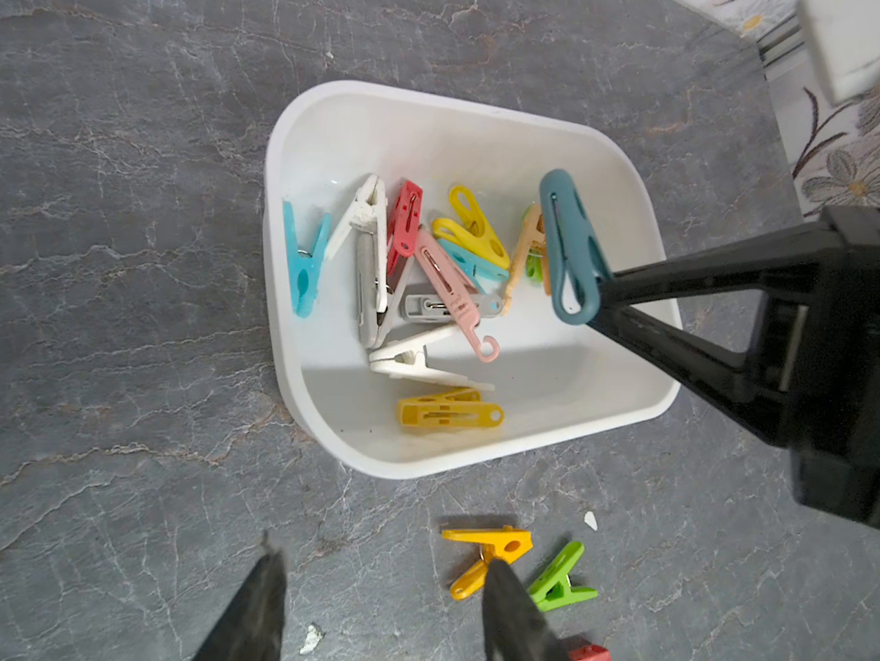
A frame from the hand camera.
Input: To blur out the brighter teal clothespin at x=306, y=262 for privacy, which half of the image should I blur, right or left?
Output: Left
Input: To crop away whatever lies beyond the yellow clothespin at x=508, y=541, on the side opposite the brighter teal clothespin at x=306, y=262, which edge of the image would you trim, right or left?
Output: Right
Input: Starting a slow upward pan at the bottom of the picture, which would a viewer see before the other: the yellow clothespin at x=508, y=541 or the brighter teal clothespin at x=306, y=262?
Output: The yellow clothespin
Input: If this scene were split into depth-ordered layers for compositing, would the layer for the green clothespin at x=555, y=593 sit below the layer for the pale teal clothespin at x=572, y=242?
Output: Yes
Input: Relative to the yellow clothespin at x=508, y=541, does the gripper go toward or away from it when sliding slightly right in the camera's view?
Output: Toward
Input: If the gripper moved a little to the right in this view, would it get closer to the green clothespin at x=555, y=593?
Output: Yes
